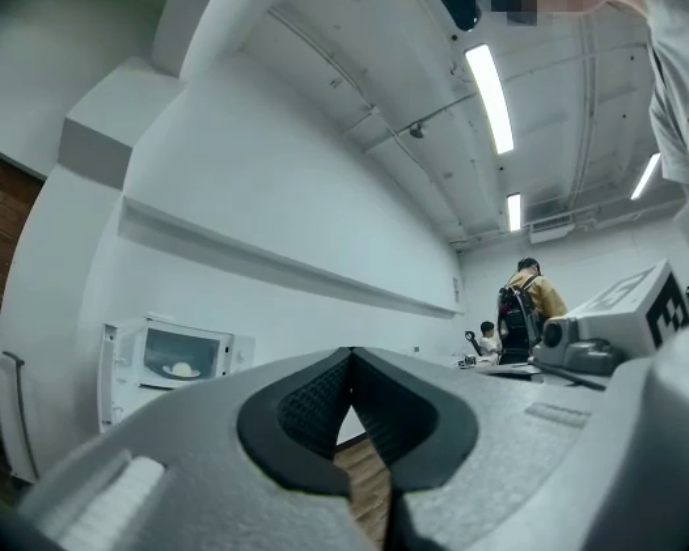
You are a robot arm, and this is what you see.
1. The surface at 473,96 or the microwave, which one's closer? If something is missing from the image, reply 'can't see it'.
the microwave
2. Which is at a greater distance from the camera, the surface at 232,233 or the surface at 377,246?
the surface at 377,246
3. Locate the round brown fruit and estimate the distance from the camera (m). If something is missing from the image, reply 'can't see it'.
can't see it
